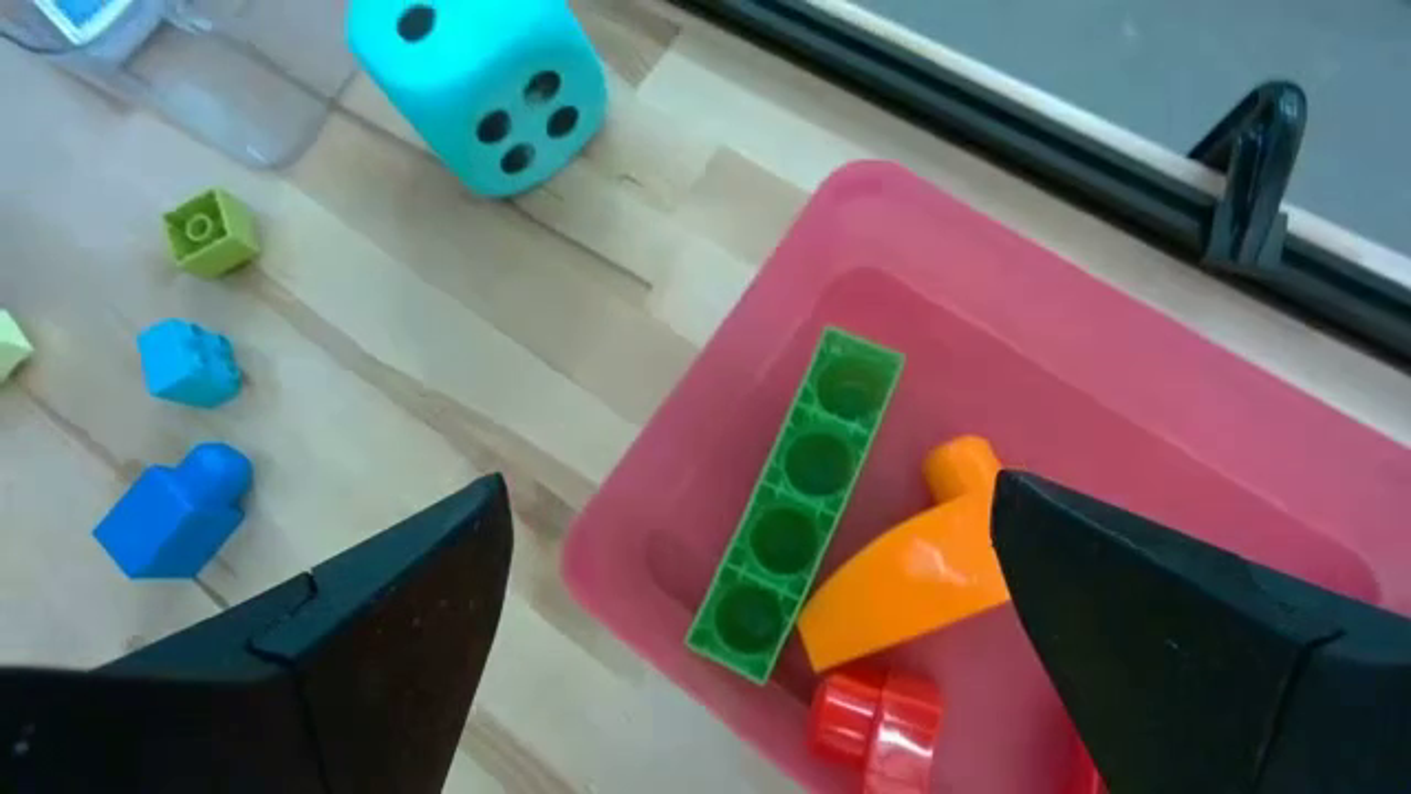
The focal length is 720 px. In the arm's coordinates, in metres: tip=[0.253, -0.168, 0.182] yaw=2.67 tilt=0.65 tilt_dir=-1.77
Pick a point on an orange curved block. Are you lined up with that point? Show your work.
Orange curved block: at (922, 581)
Spot straight below the gripper: (816, 556)
Offset right in the picture: about 0.036 m
Offset up in the picture: about -0.009 m
Picture right, in the arm's axes = (cos(yaw), sin(yaw)) = (cos(2.67), sin(2.67)) = (-0.891, 0.454)
Picture up, in the arm's axes = (-sin(yaw), cos(yaw)) = (-0.454, -0.891)
Move = offset right * picture right + offset up * picture up = 0.036 * (-0.891, 0.454) + (-0.009) * (-0.454, -0.891) = (-0.028, 0.024) m
New position = tip + move = (0.253, -0.168) + (-0.028, 0.024) = (0.225, -0.144) m
Distance to move = sqrt((-0.028)^2 + 0.024^2) = 0.037 m
Lined up (within 0.02 m)? 0.037 >= 0.02, so no
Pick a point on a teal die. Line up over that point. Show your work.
Teal die: at (488, 69)
Spot straight below the gripper: (816, 556)
Offset right in the picture: about -0.115 m
Offset up in the picture: about 0.180 m
Picture right, in the arm's axes = (cos(yaw), sin(yaw)) = (cos(2.67), sin(2.67)) = (-0.891, 0.454)
Picture up, in the arm's axes = (-sin(yaw), cos(yaw)) = (-0.454, -0.891)
Move = offset right * picture right + offset up * picture up = -0.115 * (-0.891, 0.454) + 0.180 * (-0.454, -0.891) = (0.021, -0.213) m
New position = tip + move = (0.253, -0.168) + (0.021, -0.213) = (0.274, -0.381) m
Distance to move = sqrt(0.021^2 + (-0.213)^2) = 0.214 m
Already lined up (within 0.02 m)? 0.214 >= 0.02, so no
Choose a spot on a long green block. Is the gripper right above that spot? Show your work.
Long green block: at (766, 572)
Spot straight below the gripper: (816, 556)
Offset right in the picture: about -0.018 m
Offset up in the picture: about -0.006 m
Picture right, in the arm's axes = (cos(yaw), sin(yaw)) = (cos(2.67), sin(2.67)) = (-0.891, 0.454)
Picture up, in the arm's axes = (-sin(yaw), cos(yaw)) = (-0.454, -0.891)
Move = offset right * picture right + offset up * picture up = -0.018 * (-0.891, 0.454) + (-0.006) * (-0.454, -0.891) = (0.019, -0.003) m
New position = tip + move = (0.253, -0.168) + (0.019, -0.003) = (0.272, -0.171) m
Distance to move = sqrt(0.019^2 + (-0.003)^2) = 0.019 m
Lined up (within 0.02 m)? 0.019 < 0.02, so yes
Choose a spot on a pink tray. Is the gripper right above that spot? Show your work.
Pink tray: at (1114, 406)
Spot straight below the gripper: (816, 556)
Offset right in the picture: about 0.119 m
Offset up in the picture: about 0.060 m
Picture right, in the arm's axes = (cos(yaw), sin(yaw)) = (cos(2.67), sin(2.67)) = (-0.891, 0.454)
Picture up, in the arm's axes = (-sin(yaw), cos(yaw)) = (-0.454, -0.891)
Move = offset right * picture right + offset up * picture up = 0.119 * (-0.891, 0.454) + 0.060 * (-0.454, -0.891) = (-0.133, 0.001) m
New position = tip + move = (0.253, -0.168) + (-0.133, 0.001) = (0.120, -0.167) m
Distance to move = sqrt((-0.133)^2 + 0.001^2) = 0.133 m
Lined up (within 0.02 m)? 0.133 >= 0.02, so no
